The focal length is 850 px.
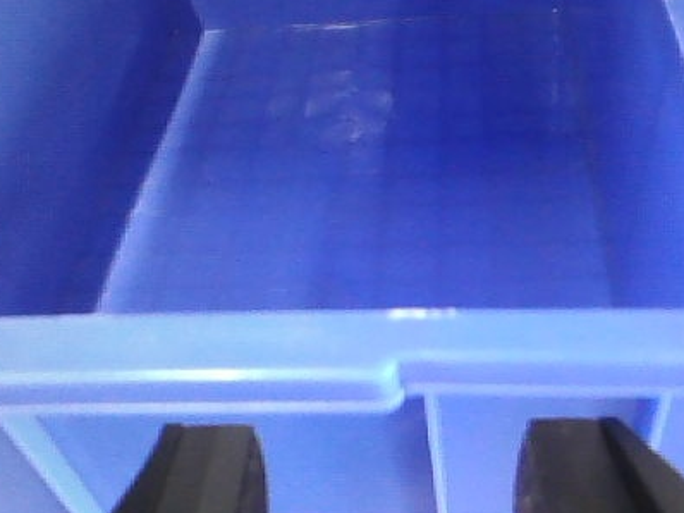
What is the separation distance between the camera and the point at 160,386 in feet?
0.78

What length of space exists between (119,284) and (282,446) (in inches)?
9.70

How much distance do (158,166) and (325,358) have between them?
0.38 meters

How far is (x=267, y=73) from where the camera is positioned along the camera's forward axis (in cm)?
63.7

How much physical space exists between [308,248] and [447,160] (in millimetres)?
110

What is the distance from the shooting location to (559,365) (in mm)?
221

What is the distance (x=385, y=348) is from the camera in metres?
0.23

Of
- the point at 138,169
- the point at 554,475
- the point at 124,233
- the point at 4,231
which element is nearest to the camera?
the point at 554,475

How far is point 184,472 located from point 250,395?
0.14 metres

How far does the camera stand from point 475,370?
0.743ft

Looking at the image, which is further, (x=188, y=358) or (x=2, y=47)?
(x=2, y=47)

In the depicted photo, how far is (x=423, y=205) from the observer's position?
514mm

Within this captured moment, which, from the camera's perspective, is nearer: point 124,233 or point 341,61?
point 124,233

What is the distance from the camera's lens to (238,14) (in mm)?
675

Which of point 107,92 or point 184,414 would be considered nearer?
point 184,414

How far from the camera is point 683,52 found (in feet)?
0.99

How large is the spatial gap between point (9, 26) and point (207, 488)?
16.19 inches

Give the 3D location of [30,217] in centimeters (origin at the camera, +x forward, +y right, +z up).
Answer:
(46.4, -16.5, 2.1)

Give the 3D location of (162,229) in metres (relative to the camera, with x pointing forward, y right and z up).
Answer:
(0.530, -0.110, 0.016)

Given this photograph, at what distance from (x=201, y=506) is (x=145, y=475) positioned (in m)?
0.01

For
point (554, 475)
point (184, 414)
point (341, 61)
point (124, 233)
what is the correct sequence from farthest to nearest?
point (341, 61)
point (124, 233)
point (184, 414)
point (554, 475)

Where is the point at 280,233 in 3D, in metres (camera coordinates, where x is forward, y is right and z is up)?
(0.515, -0.037, 0.014)

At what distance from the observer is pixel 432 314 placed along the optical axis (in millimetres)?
232
